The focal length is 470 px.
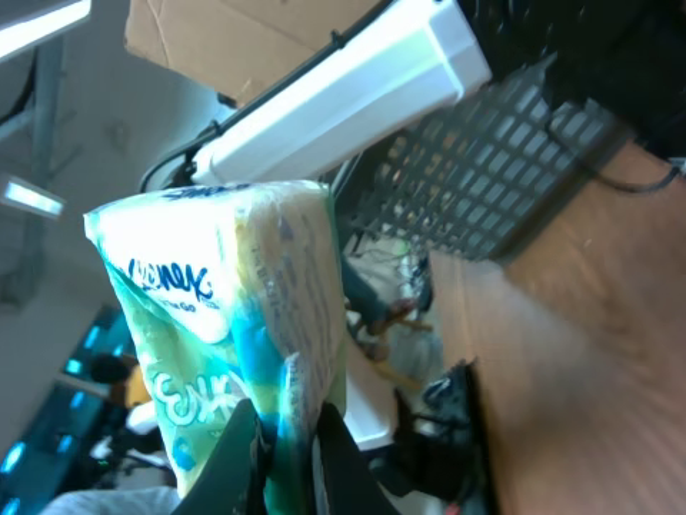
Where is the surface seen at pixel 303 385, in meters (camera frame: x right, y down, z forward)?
(-0.007, 0.023, 0.083)

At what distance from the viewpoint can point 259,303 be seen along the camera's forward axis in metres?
0.077

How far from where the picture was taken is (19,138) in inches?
154.94

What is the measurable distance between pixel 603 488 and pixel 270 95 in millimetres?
405

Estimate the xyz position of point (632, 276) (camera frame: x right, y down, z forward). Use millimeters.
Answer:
(273, 18, 464)

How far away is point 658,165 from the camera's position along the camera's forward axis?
49.5cm

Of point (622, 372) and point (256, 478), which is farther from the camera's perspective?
point (622, 372)

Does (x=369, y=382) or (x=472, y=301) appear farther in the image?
(x=472, y=301)

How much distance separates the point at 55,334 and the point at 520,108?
5344 mm

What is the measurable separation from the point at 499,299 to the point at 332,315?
22.69 inches

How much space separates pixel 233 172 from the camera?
0.292 m

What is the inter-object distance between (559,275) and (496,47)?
38.0 centimetres

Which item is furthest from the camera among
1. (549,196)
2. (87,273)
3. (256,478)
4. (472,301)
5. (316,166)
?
(87,273)

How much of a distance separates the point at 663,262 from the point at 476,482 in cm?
28.4

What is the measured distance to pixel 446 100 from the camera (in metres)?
0.259

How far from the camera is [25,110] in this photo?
377.9 centimetres

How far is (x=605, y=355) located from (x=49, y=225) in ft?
17.592

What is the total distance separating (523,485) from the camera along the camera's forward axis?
468 millimetres

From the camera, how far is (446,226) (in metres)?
0.611

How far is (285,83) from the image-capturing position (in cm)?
28.7

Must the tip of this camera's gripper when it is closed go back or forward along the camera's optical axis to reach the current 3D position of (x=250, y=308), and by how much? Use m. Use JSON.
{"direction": "back", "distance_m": 0.018}

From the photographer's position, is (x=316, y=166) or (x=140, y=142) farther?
(x=140, y=142)

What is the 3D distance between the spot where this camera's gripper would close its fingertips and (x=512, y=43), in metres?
0.216

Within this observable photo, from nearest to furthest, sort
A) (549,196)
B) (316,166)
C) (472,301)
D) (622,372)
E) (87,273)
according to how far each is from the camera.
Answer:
1. (316,166)
2. (622,372)
3. (549,196)
4. (472,301)
5. (87,273)

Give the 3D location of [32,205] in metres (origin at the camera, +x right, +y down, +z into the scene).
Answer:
(-3.011, -0.505, 4.205)

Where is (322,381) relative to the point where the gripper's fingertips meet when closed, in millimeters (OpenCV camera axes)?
(5, -10, -3)

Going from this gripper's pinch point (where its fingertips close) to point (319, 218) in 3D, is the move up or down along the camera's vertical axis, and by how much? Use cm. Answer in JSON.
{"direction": "up", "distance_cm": 4.2}
